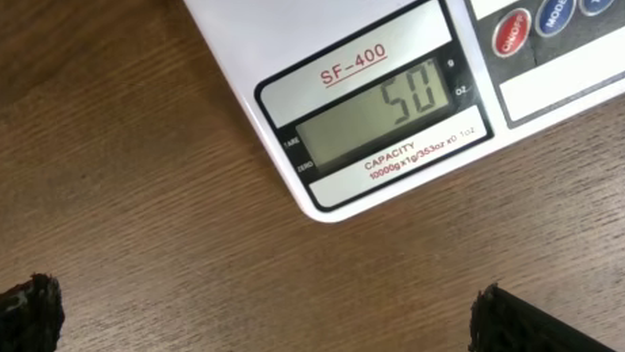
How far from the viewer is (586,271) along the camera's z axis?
0.198 meters

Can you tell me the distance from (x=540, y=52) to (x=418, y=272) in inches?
3.92

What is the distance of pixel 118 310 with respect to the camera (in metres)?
0.199

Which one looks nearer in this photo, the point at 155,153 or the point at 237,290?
the point at 155,153

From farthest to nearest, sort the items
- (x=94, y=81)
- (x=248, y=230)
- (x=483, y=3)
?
(x=248, y=230) → (x=94, y=81) → (x=483, y=3)

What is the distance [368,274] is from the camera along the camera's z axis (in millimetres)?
196

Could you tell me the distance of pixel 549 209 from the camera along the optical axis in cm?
18.8

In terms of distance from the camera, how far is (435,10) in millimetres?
141

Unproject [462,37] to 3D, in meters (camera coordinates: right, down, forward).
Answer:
(0.049, -0.046, 0.146)

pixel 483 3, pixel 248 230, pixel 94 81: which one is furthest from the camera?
pixel 248 230

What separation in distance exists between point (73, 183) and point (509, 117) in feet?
0.566

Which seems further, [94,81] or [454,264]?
[454,264]

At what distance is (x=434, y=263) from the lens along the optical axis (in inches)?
7.68

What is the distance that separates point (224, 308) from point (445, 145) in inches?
4.68

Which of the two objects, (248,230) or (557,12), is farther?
(248,230)

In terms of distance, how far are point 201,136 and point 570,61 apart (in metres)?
0.135

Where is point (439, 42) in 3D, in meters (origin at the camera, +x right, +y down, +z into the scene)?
(0.041, -0.044, 0.146)

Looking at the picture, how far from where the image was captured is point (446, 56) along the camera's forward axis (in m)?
0.148

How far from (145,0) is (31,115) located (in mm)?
68

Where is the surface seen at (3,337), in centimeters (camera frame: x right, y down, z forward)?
(-5.3, 2.8, 7.2)

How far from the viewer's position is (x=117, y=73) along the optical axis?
0.165 metres

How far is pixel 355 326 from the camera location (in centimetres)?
20.5

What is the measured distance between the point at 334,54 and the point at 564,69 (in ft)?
0.257
